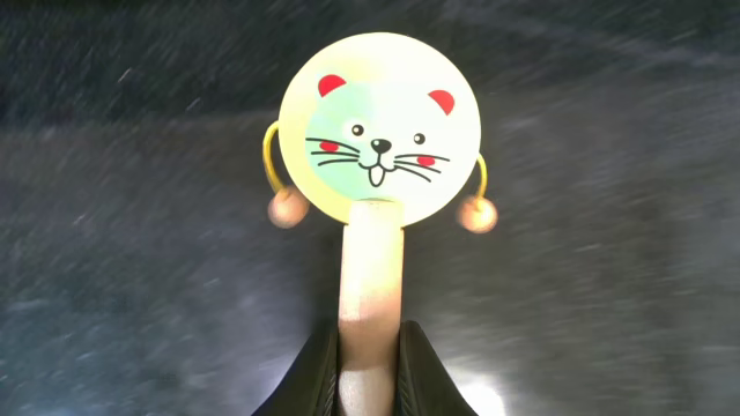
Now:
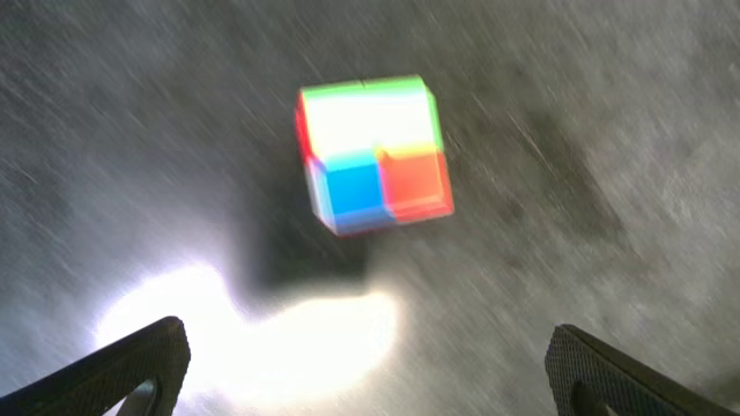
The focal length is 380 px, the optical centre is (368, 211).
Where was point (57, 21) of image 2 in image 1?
[680, 217]
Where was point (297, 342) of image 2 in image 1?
out of view
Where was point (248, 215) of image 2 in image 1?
out of view
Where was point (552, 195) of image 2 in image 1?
out of view
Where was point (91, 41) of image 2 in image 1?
[707, 233]
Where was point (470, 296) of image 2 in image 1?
out of view
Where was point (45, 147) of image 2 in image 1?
[677, 325]
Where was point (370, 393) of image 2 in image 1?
out of view
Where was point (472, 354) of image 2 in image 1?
out of view
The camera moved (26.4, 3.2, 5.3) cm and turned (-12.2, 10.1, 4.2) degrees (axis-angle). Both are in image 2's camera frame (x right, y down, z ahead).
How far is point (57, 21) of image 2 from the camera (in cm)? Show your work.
Match in image 1: (680, 217)
Lens distortion: small
Without the rotation = (680, 217) rotated by (12.2, -10.1, -4.2) degrees = (584, 120)
Disparity in x = 584 - 57 = 527 px
Pixels from centre = 584 - 368 = 216 px
Depth = (focal length × move right - pixels from centre × move ahead) / disparity = (380 × 26.4 - 216 × 5.3) / 527 = (10032 - 1144.8) / 527 = 8887.2 / 527 = 16.9 cm
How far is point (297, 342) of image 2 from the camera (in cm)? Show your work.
Match in image 1: out of view, so can't triangulate
Estimated depth ≈ 18.8 cm
